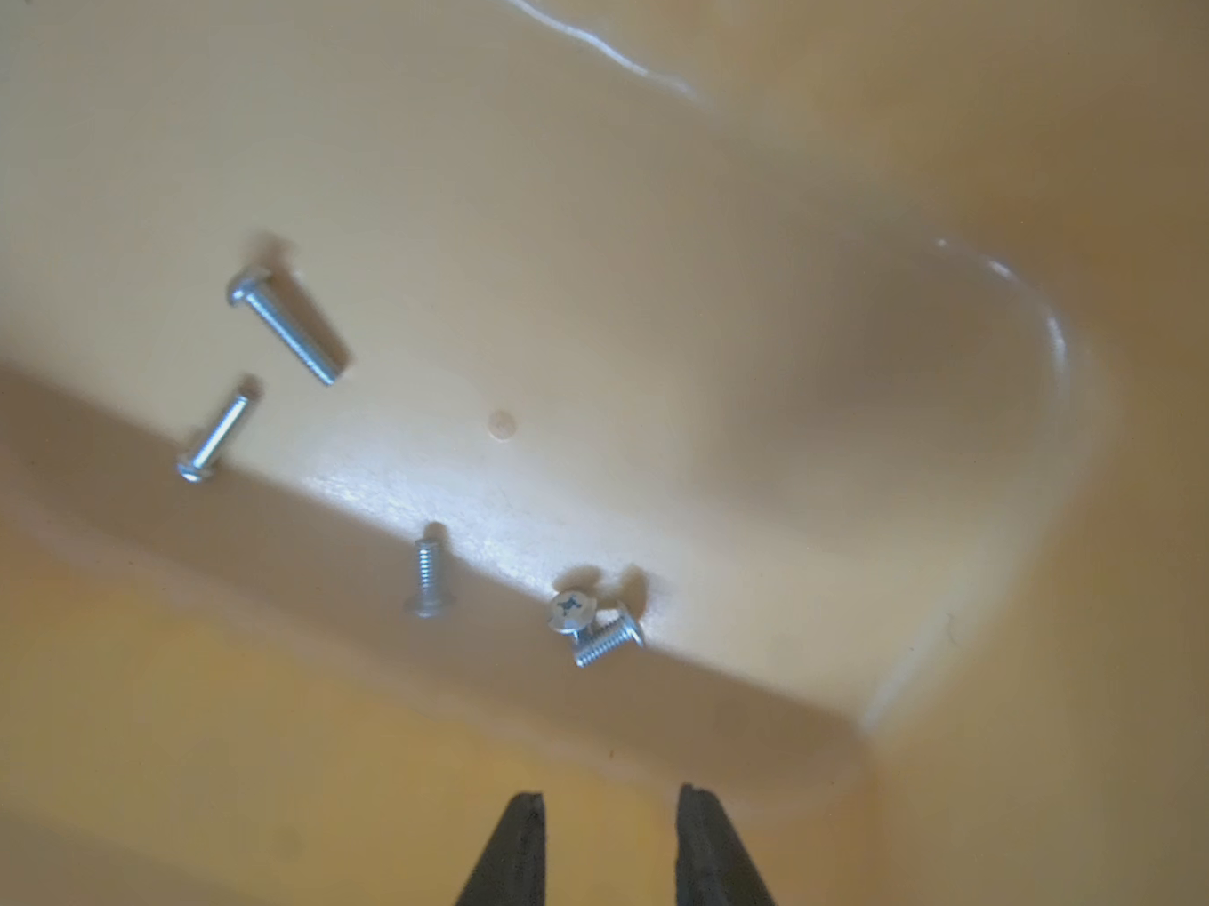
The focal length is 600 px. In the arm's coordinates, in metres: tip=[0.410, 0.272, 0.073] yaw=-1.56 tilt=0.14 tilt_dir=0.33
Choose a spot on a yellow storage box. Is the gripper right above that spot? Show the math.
Yellow storage box: pixel (58, 699)
Where the gripper would land: (624, 627)
Error right in the image ≈ -0.116 m
Error up in the image ≈ -0.002 m
Image right, in the arm's axes = (cos(yaw), sin(yaw)) = (cos(-1.56), sin(-1.56)) = (0.011, -1.000)
Image up, in the arm's axes = (-sin(yaw), cos(yaw)) = (1.000, 0.011)
Move = error right × image right + error up × image up = -0.116 × (0.011, -1.000) + (-0.002) × (1.000, 0.011) = (-0.003, 0.116) m
Goal = tip + move = (0.410, 0.272) + (-0.003, 0.116) = (0.407, 0.388) m
Length of the move = √((-0.003)² + 0.116²) = 0.116 m
Lined up (within 0.02 m)? 0.116 ≥ 0.02, so no
